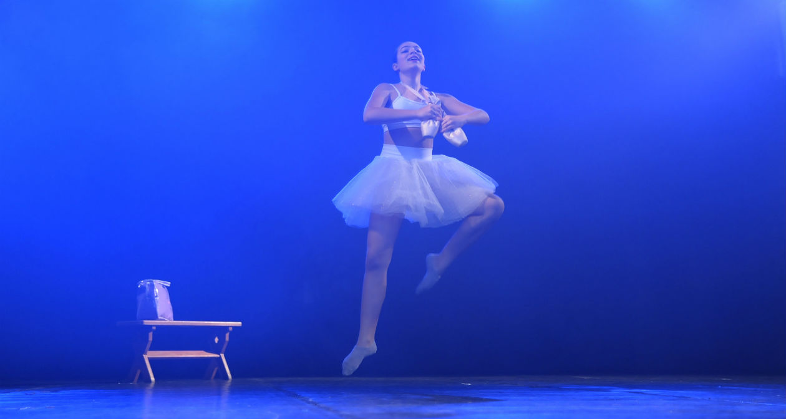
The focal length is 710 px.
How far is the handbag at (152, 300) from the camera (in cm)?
361.1
